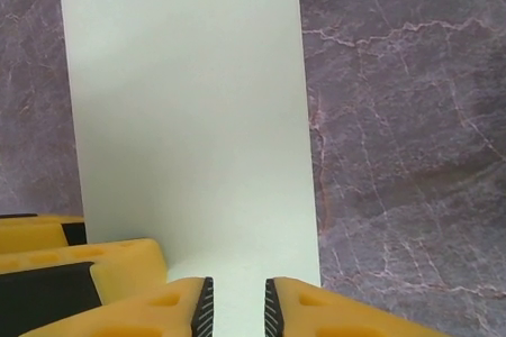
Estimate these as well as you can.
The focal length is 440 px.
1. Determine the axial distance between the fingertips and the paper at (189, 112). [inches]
Around 2.9 inches
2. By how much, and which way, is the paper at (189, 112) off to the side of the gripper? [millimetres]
Left 18 millimetres
